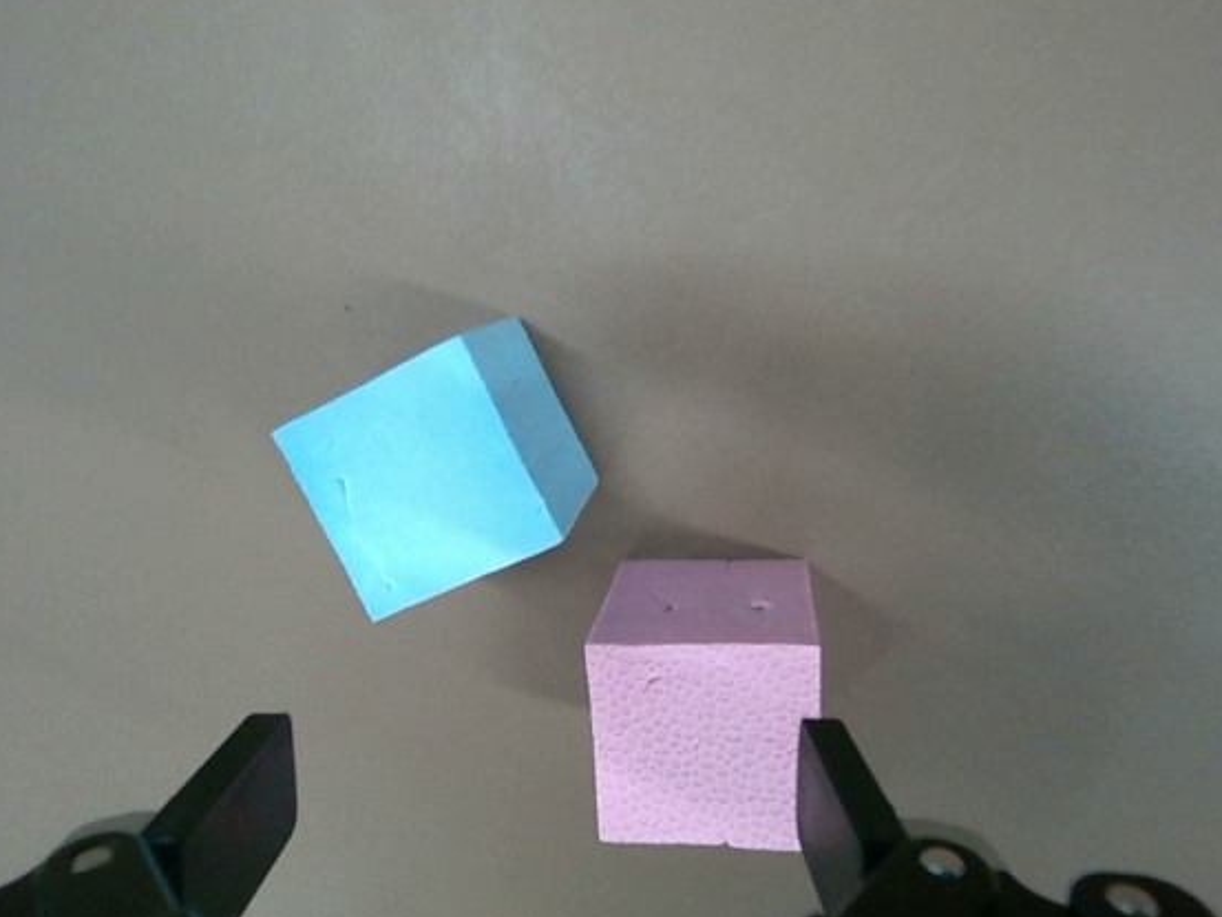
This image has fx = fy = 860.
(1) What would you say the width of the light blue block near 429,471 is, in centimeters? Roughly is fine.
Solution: 8 cm
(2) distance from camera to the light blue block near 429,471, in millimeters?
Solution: 222 mm
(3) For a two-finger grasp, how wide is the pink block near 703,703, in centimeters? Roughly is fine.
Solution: 6 cm
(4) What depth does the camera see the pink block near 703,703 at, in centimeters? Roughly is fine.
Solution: 22 cm
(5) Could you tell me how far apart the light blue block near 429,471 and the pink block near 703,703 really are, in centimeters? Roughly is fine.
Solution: 9 cm
